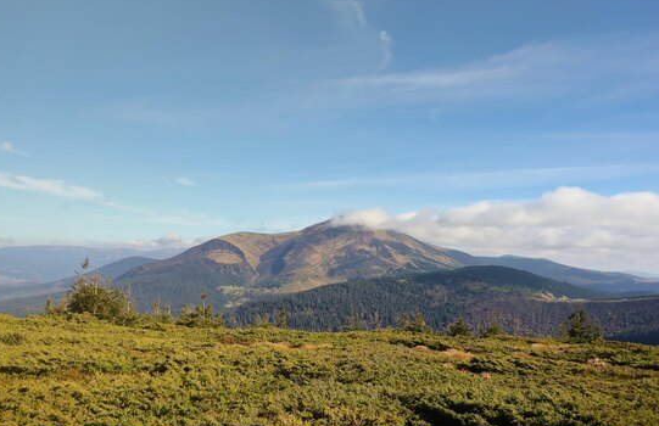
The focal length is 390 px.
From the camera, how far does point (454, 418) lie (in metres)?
13.9

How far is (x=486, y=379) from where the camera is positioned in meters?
22.9

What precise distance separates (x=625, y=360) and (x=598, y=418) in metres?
22.9

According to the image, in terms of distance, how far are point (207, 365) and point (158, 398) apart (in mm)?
5758

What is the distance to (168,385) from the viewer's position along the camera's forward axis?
65.7 ft

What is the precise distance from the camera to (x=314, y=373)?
23.2m

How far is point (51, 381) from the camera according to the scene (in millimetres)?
20197

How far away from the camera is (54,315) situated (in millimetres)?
51115

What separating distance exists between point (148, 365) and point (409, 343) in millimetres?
27343

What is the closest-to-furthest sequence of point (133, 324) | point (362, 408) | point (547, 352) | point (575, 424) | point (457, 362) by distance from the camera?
point (575, 424), point (362, 408), point (457, 362), point (547, 352), point (133, 324)

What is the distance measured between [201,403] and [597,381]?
21475mm

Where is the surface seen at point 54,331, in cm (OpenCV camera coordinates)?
(-2415, 1059, 3538)

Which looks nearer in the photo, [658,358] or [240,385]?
[240,385]

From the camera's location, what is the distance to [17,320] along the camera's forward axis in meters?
40.8

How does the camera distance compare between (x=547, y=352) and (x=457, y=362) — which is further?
(x=547, y=352)

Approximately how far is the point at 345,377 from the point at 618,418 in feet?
43.2

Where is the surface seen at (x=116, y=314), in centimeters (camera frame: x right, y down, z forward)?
(-3899, 1897, 7332)

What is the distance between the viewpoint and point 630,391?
1790cm

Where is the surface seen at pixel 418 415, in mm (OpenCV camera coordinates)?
(3386, 7709, 14409)

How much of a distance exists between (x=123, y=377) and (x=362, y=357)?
15.4 metres

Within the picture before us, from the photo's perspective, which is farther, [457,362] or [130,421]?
[457,362]

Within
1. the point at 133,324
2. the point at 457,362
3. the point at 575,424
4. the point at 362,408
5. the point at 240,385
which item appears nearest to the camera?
the point at 575,424

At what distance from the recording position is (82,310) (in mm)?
69534
